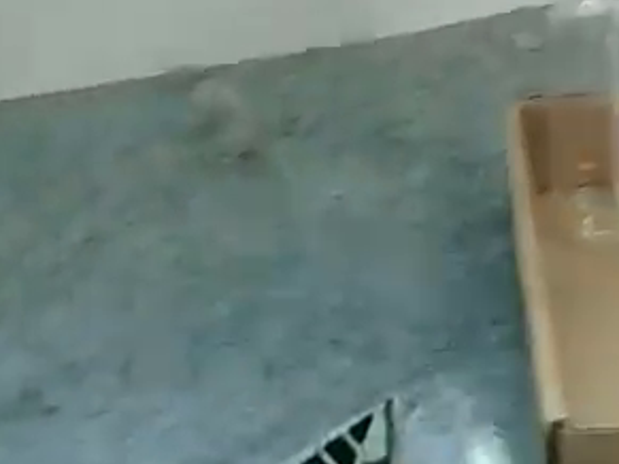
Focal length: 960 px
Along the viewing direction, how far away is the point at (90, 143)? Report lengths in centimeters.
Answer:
Close to 43.9 cm.
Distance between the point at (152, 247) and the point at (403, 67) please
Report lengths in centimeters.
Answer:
Roughly 15.2 cm.
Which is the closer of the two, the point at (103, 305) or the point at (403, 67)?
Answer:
Should be the point at (103, 305).
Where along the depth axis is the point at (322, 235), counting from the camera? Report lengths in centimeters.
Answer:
Estimated at 36.9 cm.
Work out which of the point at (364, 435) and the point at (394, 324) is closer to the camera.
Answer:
Going with the point at (364, 435).
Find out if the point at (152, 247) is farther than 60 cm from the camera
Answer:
No.
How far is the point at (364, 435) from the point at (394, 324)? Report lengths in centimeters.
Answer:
~19.6 cm
